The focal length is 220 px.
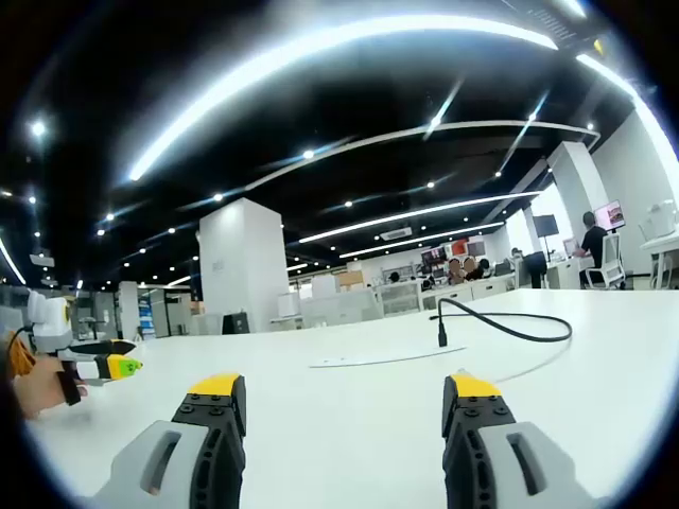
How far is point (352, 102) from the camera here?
2080 millimetres

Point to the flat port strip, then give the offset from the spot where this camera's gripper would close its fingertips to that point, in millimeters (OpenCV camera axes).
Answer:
[387, 357], offset (73, 112, 271)

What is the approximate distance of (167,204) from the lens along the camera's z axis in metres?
2.958

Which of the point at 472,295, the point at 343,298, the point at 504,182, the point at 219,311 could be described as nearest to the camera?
the point at 343,298

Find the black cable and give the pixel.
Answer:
(509, 323)

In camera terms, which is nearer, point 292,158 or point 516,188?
point 292,158

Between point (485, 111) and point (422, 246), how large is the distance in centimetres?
372.1

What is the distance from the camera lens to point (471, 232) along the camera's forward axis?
527.3cm

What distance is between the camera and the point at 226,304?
283.2 cm

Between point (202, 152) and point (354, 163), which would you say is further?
point (354, 163)

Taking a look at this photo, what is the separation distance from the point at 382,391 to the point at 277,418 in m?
0.136

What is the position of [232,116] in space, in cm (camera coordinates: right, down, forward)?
(-127.2, -177.4, 190.3)

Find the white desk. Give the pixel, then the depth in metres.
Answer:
(350, 424), 0.189 metres

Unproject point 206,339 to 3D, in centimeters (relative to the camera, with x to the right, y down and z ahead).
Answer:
(-79.2, 40.5, 108.1)

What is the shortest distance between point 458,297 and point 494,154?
312.2 cm

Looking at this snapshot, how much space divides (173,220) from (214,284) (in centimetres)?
199.6

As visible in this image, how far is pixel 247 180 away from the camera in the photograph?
312.3cm

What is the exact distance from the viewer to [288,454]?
143 mm

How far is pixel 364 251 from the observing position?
5.439 meters

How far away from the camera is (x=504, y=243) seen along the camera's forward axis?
16.648 feet
